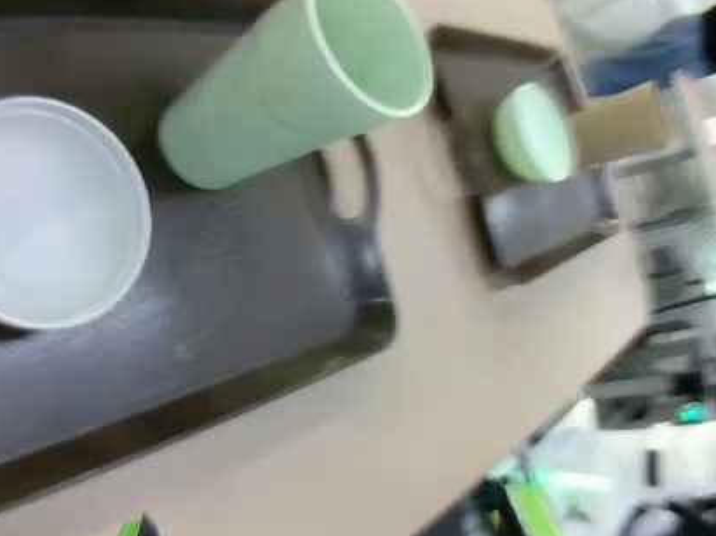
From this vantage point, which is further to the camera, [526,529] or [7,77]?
[7,77]

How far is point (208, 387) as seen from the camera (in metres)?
0.399

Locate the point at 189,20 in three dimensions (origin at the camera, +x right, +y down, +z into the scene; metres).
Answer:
(-0.124, -0.188, 0.440)

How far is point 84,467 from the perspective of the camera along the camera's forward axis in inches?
12.50

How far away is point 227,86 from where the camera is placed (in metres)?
0.336

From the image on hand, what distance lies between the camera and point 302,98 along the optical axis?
30.6 centimetres

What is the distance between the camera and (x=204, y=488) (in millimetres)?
388

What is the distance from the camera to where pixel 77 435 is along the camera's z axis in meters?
0.318

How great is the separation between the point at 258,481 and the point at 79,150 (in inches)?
10.08

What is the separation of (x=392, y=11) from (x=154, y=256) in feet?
0.682

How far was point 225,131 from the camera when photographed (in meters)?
0.353

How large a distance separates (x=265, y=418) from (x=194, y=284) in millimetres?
112

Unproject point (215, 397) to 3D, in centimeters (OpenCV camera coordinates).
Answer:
(-9.3, 8.6, 40.2)

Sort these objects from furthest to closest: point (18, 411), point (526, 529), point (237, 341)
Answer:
1. point (237, 341)
2. point (18, 411)
3. point (526, 529)

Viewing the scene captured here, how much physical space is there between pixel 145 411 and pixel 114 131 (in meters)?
0.177

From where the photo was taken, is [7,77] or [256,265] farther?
[256,265]

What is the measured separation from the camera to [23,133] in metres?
0.303

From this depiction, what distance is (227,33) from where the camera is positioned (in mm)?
467

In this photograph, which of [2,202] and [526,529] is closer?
[526,529]

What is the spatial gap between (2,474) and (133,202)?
16.7 centimetres

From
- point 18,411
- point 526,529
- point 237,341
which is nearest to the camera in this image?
point 526,529

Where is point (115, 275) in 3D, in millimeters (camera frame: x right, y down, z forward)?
(-132, 4, 328)

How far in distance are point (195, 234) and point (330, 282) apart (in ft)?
0.467
